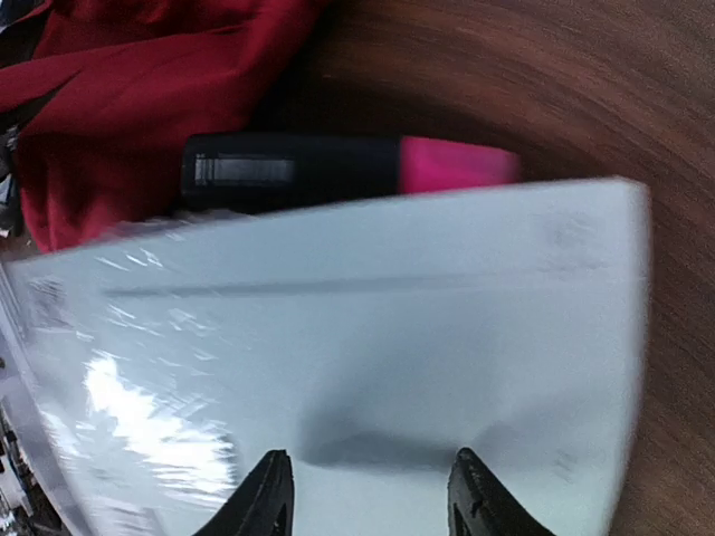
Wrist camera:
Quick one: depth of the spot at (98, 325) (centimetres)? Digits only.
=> 9.8
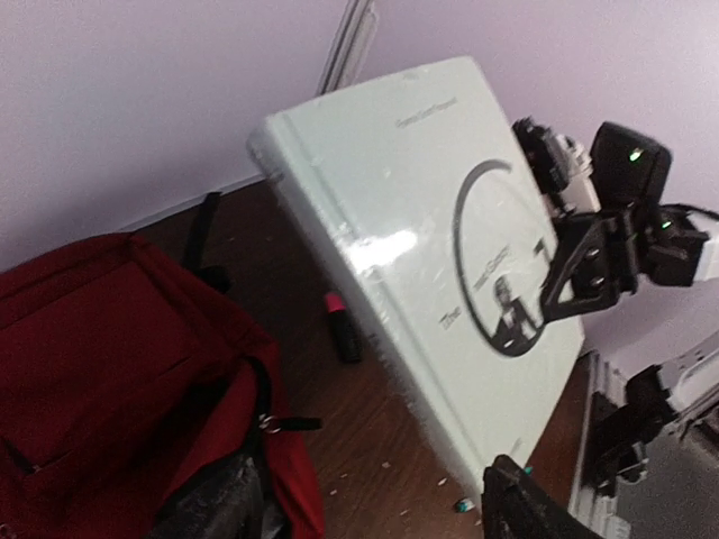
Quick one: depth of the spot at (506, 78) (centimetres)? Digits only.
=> 53.7
